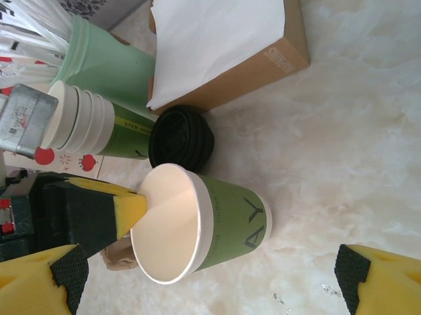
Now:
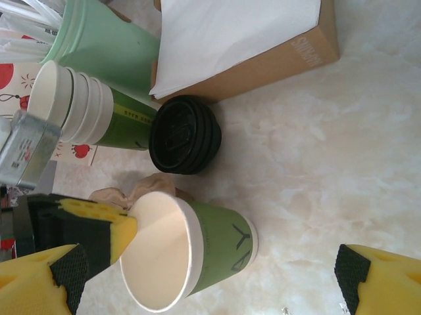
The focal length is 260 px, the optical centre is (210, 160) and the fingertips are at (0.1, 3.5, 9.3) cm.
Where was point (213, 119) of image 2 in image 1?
[205, 125]
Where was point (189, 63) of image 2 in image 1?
[181, 76]
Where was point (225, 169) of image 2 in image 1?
[218, 170]
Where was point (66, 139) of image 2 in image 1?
[72, 149]
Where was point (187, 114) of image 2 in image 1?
[182, 123]
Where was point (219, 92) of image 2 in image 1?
[209, 101]
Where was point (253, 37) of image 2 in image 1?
[234, 50]
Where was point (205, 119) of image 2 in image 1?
[197, 124]
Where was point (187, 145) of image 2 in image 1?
[182, 149]
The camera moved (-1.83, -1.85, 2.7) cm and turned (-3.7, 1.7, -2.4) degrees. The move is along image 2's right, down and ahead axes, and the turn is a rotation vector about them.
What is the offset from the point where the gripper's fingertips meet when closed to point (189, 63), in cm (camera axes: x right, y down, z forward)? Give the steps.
Match in image 1: (181, 76)
Lens distortion: small, but the parallax is too slight for a reliable depth
Depth: about 30.5 cm
Right of the camera = (x - centre x) * depth / focal length = (189 - 210) * 30.5 / 260 = -2.5 cm
Down from the camera = (y - centre y) * depth / focal length = (63 - 160) * 30.5 / 260 = -11.4 cm
Offset = (right, down, depth) - fingertips = (-2.5, -11.4, 30.5) - (0.1, 3.5, 9.3) = (-2.6, -14.9, 21.2) cm
Would the fingertips close on that exact spot? no
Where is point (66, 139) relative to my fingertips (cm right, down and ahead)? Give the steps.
Match in image 1: (72, 149)
Lens distortion: small
Corrected for the turn = (72, 149) rotated by (3.7, -1.7, 2.4) degrees = (62, 126)
Disparity in y = 126 - 139 = -13 px
Pixels from centre = 126 - 160 = -34 px
Depth = (focal length * move down - pixels from centre * move ahead) / disparity = (260 * (-1.85) - (-34) * 2.7) / (-13) = (-481 - (-91.8)) / (-13) = -389.2 / (-13) = 29.9 cm
Right of the camera: about -16.8 cm
Down from the camera: about -2.4 cm
Offset = (right, down, depth) - fingertips = (-16.8, -2.4, 29.9) - (0.1, 3.5, 9.3) = (-16.9, -5.9, 20.6) cm
Would the fingertips close on that exact spot? no
